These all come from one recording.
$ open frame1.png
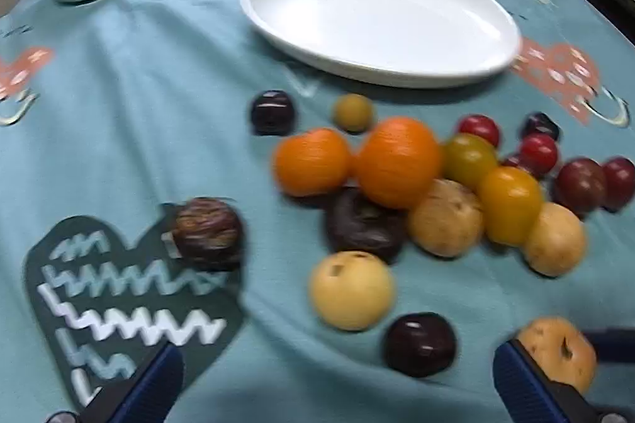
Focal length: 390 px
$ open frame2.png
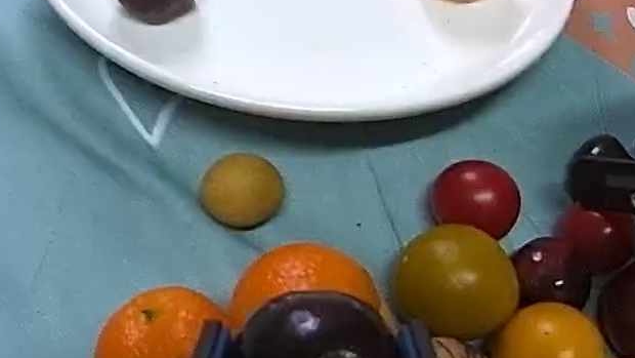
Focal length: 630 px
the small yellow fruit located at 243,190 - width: 0.027 metres
